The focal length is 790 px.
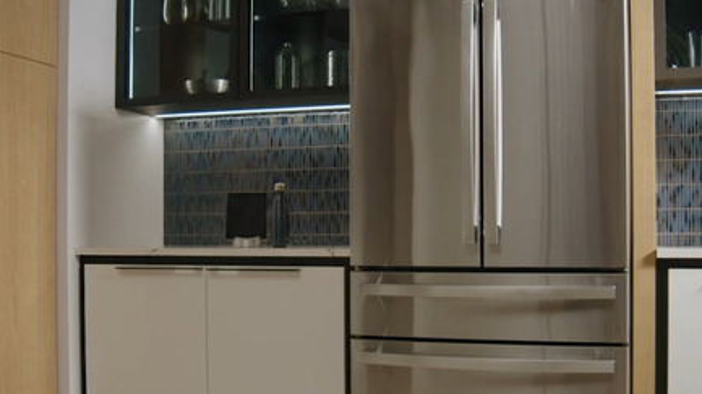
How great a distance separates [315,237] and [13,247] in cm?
112

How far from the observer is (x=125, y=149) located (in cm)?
342

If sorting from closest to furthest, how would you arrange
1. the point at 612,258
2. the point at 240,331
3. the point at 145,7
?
the point at 612,258, the point at 240,331, the point at 145,7

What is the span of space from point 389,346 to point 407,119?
688 mm

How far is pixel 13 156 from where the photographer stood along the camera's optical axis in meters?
2.93

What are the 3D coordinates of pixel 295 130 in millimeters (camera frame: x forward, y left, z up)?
(3419, 228, 280)

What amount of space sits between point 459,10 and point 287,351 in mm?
1266

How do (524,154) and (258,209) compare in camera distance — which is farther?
(258,209)

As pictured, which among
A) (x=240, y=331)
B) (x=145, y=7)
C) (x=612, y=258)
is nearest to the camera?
(x=612, y=258)

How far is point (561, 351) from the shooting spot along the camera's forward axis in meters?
2.20

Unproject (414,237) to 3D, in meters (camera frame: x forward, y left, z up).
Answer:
(2.35, -0.19, -0.12)

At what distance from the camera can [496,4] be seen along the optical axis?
2.31 metres

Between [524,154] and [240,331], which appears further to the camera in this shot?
[240,331]

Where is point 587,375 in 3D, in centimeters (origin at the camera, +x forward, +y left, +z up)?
(217, -67, -51)

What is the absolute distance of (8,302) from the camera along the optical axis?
113 inches

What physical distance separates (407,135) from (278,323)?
84 centimetres

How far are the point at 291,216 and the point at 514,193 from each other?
4.42 feet

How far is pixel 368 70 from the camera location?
2.45 meters

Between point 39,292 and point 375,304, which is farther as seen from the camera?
point 39,292

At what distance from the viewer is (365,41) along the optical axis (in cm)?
246

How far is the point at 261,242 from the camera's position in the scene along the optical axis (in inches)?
127

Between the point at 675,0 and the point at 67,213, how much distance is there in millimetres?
2327

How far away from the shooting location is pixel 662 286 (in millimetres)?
2339
